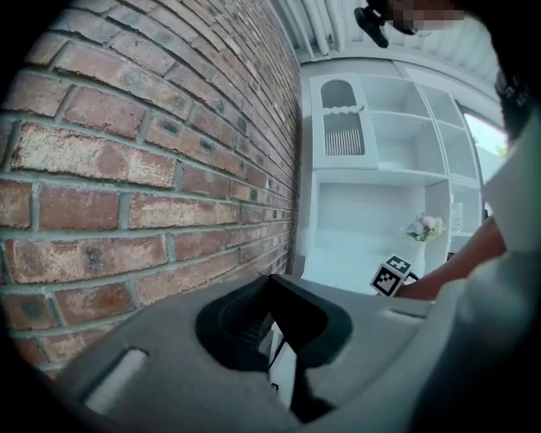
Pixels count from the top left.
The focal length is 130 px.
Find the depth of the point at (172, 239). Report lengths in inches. 7
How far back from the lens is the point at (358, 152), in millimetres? 472
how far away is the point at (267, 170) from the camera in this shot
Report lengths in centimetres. 44
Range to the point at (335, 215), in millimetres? 786
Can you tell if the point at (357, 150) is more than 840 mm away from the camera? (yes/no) no
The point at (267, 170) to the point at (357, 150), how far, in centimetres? 42
